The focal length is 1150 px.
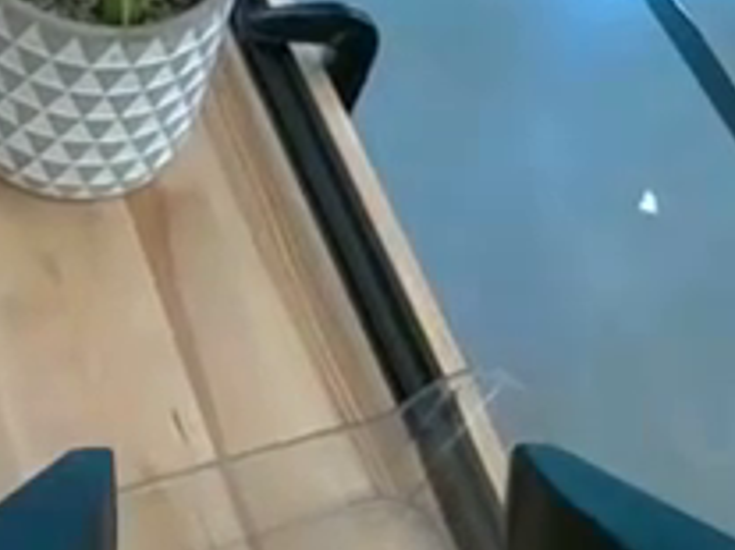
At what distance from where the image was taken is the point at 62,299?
54.2 centimetres

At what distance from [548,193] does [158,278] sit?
1619 mm

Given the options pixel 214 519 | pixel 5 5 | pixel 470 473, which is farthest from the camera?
pixel 470 473

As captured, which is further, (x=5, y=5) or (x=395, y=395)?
(x=395, y=395)

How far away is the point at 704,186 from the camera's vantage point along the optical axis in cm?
226.8

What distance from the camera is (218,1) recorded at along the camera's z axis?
507 mm

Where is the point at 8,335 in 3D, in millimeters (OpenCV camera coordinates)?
(-168, 28, 522)

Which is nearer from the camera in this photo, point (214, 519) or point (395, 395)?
point (214, 519)

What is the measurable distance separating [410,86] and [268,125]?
1529 millimetres

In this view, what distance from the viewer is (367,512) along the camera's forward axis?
539 mm

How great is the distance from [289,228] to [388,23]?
1.675 metres

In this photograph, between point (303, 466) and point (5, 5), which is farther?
point (303, 466)

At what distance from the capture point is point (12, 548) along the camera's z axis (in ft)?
0.256

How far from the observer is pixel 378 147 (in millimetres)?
2045

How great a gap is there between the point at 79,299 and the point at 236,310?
0.078m

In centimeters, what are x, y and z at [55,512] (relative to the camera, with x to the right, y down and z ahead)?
(-2.4, 1.8, 8.6)

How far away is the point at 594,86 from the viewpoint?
232.2cm

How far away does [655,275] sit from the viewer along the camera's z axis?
210.4cm

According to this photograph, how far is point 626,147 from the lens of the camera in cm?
225.7

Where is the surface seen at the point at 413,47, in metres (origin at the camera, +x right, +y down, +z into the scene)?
(0.079, -0.426, 2.209)

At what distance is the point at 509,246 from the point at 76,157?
1.532m

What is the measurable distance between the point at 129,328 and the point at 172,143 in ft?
0.318

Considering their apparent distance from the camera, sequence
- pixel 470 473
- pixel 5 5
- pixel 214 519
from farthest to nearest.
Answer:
pixel 470 473 → pixel 214 519 → pixel 5 5
